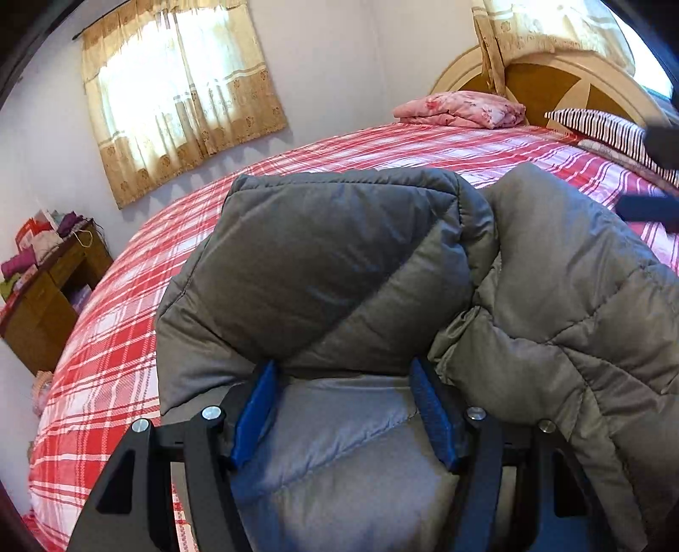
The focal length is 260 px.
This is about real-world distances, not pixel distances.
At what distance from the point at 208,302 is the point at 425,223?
0.108 metres

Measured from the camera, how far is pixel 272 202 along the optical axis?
0.108m

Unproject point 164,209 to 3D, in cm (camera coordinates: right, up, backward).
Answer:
(-73.3, 34.4, -85.5)

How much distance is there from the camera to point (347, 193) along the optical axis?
10.5cm

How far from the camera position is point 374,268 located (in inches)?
4.27

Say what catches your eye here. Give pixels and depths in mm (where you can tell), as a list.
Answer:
- grey quilted puffer jacket (348, 271): 108 mm
- folded pink blanket (458, 108): 739 mm
- striped pillow (602, 131)
- curtained window (178, 93)
- wooden side table (46, 293)
- wooden headboard (551, 80)

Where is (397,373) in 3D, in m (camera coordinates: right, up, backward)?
(0.027, -0.039, -0.120)

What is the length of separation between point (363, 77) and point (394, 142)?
1.556 m

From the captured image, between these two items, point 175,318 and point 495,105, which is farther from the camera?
point 495,105

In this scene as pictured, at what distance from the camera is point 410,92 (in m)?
1.485

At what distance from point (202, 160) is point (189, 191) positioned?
0.930 ft

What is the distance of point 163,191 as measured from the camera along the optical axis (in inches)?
61.27

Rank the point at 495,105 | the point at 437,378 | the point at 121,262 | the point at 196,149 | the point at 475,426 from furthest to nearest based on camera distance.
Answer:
the point at 196,149, the point at 495,105, the point at 121,262, the point at 437,378, the point at 475,426

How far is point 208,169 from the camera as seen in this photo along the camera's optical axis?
63.49 inches

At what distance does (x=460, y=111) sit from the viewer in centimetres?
73.5

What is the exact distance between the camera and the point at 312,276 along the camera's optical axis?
0.357ft

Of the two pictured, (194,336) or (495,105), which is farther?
(495,105)

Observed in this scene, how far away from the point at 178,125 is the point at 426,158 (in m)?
1.800
